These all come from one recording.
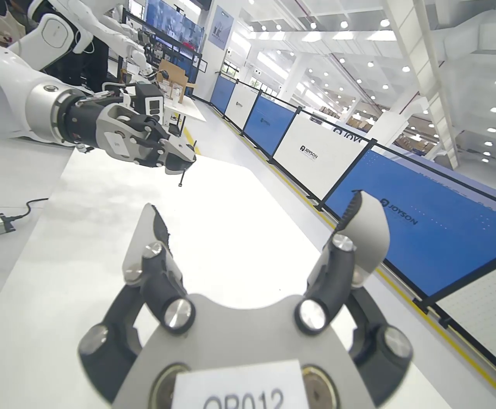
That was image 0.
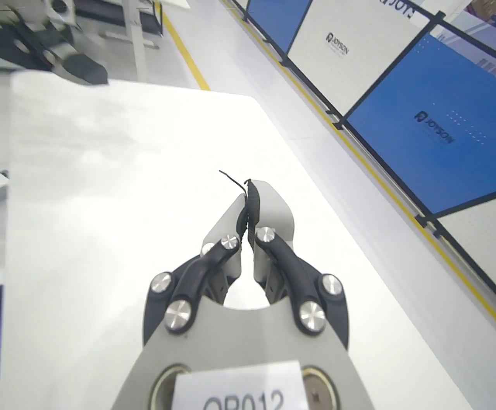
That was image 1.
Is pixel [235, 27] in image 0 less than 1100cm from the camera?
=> Yes.
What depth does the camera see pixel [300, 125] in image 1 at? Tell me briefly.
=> Depth: 193cm.
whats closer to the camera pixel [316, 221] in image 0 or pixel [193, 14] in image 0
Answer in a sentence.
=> The nearer one is pixel [316, 221] in image 0.
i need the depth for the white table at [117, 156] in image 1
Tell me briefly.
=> 33cm from the camera.
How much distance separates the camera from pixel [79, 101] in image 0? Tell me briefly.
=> Maybe 21cm.
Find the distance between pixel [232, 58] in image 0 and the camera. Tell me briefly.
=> Around 530cm.
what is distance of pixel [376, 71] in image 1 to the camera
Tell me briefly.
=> Somewhere near 185cm.
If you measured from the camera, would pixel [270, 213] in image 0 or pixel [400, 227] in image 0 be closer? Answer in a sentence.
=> The nearer one is pixel [270, 213] in image 0.
